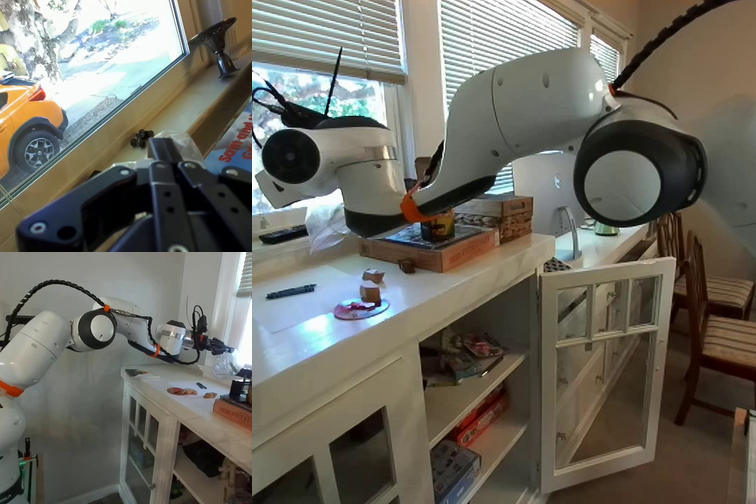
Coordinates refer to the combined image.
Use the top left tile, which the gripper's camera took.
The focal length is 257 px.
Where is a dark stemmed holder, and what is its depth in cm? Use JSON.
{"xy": [223, 62], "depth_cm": 48.6}
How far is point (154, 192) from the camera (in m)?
0.10
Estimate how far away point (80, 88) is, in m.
0.42
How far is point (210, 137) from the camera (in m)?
0.44
